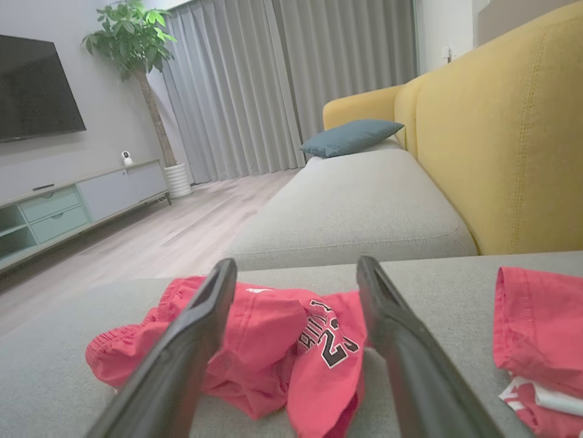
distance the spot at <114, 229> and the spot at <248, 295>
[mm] 2971 mm
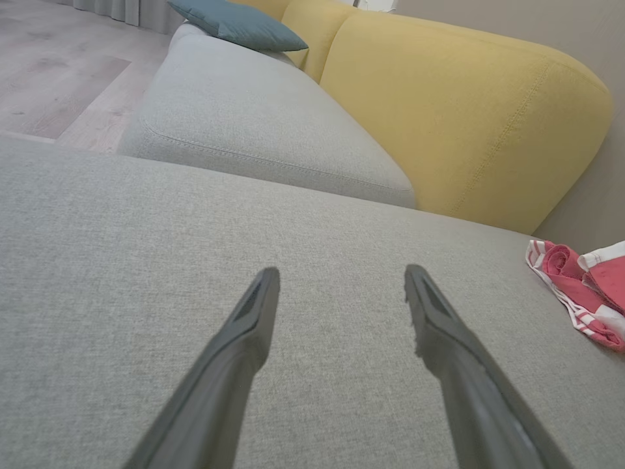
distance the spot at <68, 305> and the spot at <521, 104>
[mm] 695 mm
